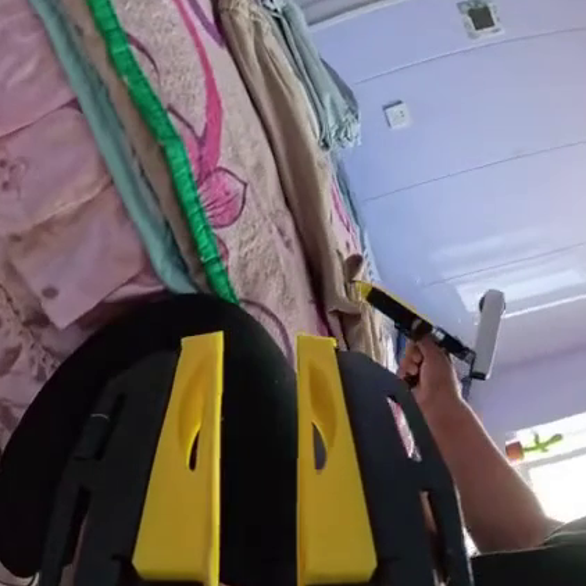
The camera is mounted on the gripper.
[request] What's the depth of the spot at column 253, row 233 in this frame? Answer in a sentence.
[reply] The z-distance from the camera to the spot at column 253, row 233 is 1.3 ft.
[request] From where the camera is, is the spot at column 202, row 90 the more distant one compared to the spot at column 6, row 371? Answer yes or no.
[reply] no
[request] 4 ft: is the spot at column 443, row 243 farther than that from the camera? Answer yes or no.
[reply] yes
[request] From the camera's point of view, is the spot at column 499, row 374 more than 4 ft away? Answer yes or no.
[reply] yes
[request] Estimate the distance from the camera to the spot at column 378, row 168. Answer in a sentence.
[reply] Measured from the camera, the spot at column 378, row 168 is 6.8 ft away.
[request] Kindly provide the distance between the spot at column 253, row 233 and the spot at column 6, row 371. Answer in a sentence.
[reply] Measured in 3D, the distance from the spot at column 253, row 233 to the spot at column 6, row 371 is 1.1 ft.
